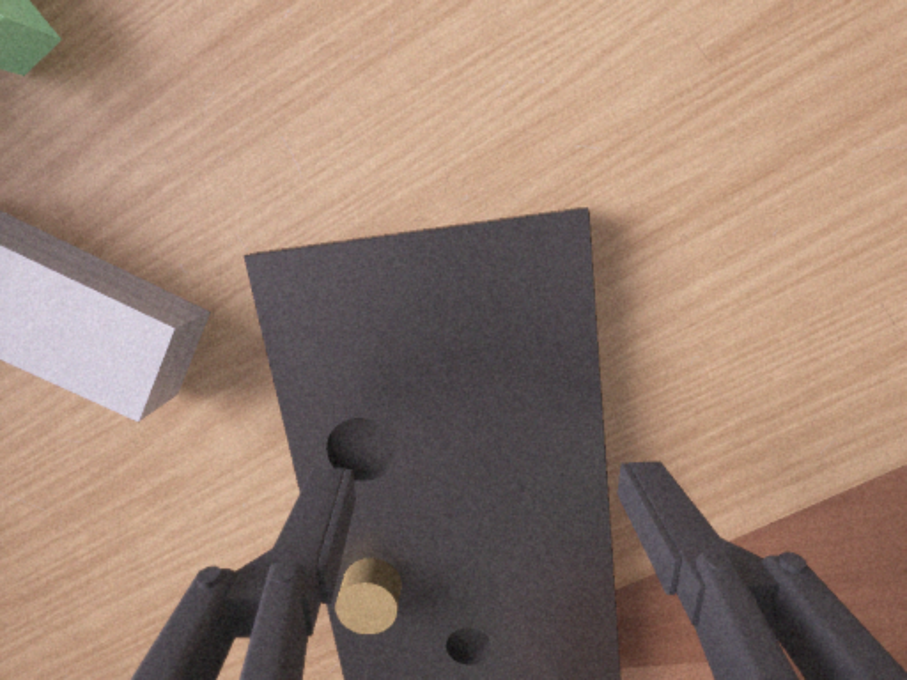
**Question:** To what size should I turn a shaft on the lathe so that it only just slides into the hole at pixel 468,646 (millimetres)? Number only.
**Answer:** 17

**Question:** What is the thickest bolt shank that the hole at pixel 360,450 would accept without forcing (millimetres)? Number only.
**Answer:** 24

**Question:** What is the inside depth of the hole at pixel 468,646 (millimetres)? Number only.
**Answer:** 6

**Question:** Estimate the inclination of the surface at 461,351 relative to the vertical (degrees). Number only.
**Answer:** 90

